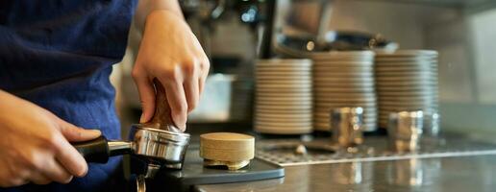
Planning a pinch grasp on the portafilter black handle seen at (102, 149): how wide is it in centimetres?

3.1

Length of the straight line joining the portafilter seen at (144, 140) and the wooden tamper seen at (227, 150) in centimetres?

12.0

length the wooden tamper seen at (227, 150) please
(Unit: centimetres)

6.9

